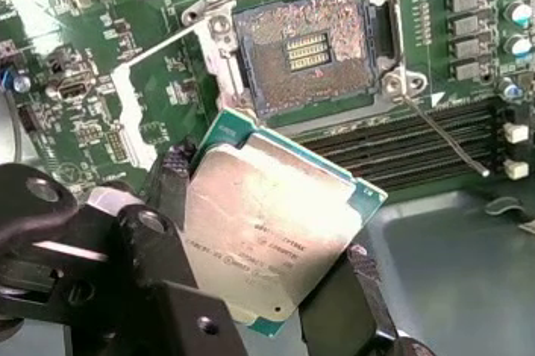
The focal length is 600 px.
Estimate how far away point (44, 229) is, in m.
0.10
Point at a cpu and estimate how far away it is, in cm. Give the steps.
Pixel: (264, 237)
Edge pixels: (186, 185), (331, 266)
Size in the image = sqrt((331 - 186)^2 + (266 - 185)^2) = 166 px
Real size ≈ 4.2 cm
Distance = focal length * real size / size in the image = 600 * 4.2 / 166 = 15.2 cm
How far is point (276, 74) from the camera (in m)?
0.28
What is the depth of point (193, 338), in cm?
8.4
